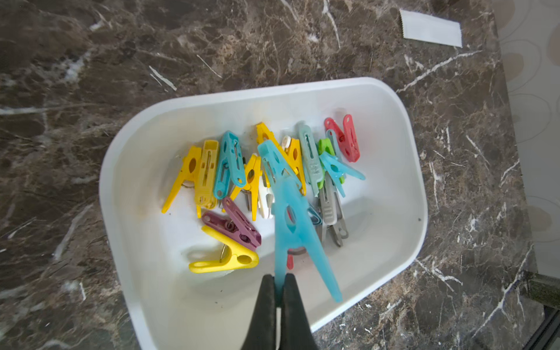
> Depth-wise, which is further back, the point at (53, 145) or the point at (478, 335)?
the point at (478, 335)
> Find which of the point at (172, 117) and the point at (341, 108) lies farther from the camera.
the point at (341, 108)
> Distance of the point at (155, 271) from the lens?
around 0.130 meters
